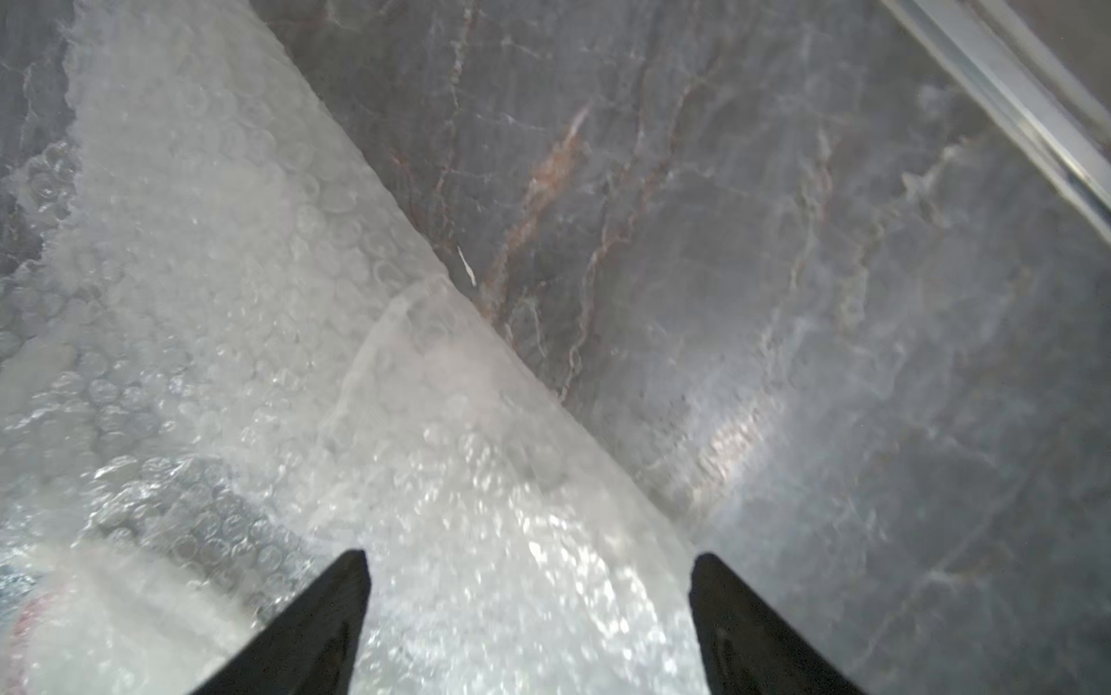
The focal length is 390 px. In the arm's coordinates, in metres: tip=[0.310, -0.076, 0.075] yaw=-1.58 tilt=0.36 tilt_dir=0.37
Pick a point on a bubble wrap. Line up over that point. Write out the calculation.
Bubble wrap: at (221, 189)
Going straight down, the gripper lands at: (563, 461)
Offset right in the image ≈ -0.141 m
Offset up in the image ≈ 0.101 m
Image right, in the arm's axes = (cos(yaw), sin(yaw)) = (cos(-1.58), sin(-1.58)) = (-0.009, -1.000)
Image up, in the arm's axes = (-sin(yaw), cos(yaw)) = (1.000, -0.009)
Move = offset right × image right + offset up × image up = -0.141 × (-0.009, -1.000) + 0.101 × (1.000, -0.009) = (0.102, 0.140) m
Target = tip + move = (0.310, -0.076) + (0.102, 0.140) = (0.412, 0.064) m
Distance to move = √(0.102² + 0.140²) = 0.173 m
Lined up before moving (within 0.02 m)? 0.173 ≥ 0.02, so no
